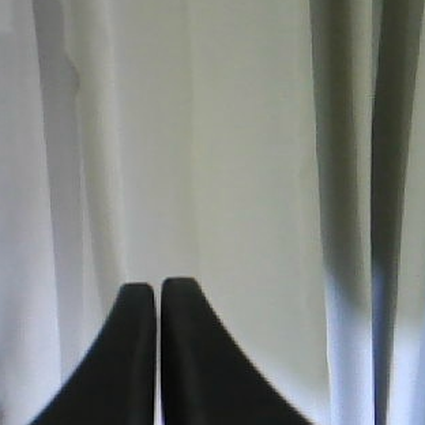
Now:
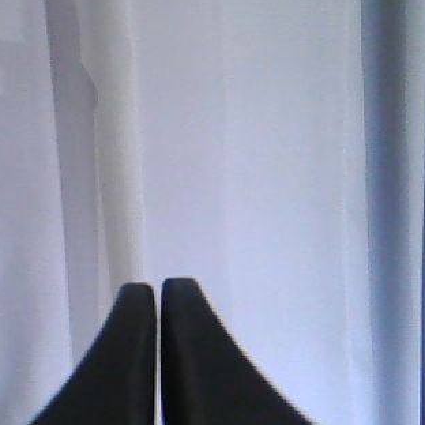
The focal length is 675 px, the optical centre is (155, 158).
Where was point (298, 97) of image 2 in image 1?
[257, 81]
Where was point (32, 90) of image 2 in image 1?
[21, 76]
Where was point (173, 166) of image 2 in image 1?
[147, 143]
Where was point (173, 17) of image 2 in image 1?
[146, 10]
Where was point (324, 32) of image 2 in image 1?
[279, 23]
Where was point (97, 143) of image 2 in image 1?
[80, 123]
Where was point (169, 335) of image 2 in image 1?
on the gripper
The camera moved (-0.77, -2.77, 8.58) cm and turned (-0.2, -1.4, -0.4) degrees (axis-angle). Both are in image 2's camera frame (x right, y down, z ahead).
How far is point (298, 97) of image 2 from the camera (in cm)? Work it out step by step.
Match in image 1: (257, 81)
Lens distortion: small
Without the rotation = (257, 81) rotated by (0.2, 1.4, 0.4) degrees = (275, 79)
Disparity in x = 275 - 298 = -23 px
Pixels from centre = 275 - 155 = 120 px
Depth = (focal length * move right - pixels from centre * move ahead) / disparity = (675 * (-0.77) - 120 * 8.58) / (-23) = (-519.75 - 1029.6) / (-23) = -1549.35 / (-23) = 67.4 cm
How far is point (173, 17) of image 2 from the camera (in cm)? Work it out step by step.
Match in image 1: (146, 10)
Lens distortion: small
Without the rotation = (146, 10) rotated by (0.2, 1.4, 0.4) degrees = (164, 8)
Disparity in x = 164 - 173 = -9 px, too small to triangulate
Depth ~ 63.6 cm
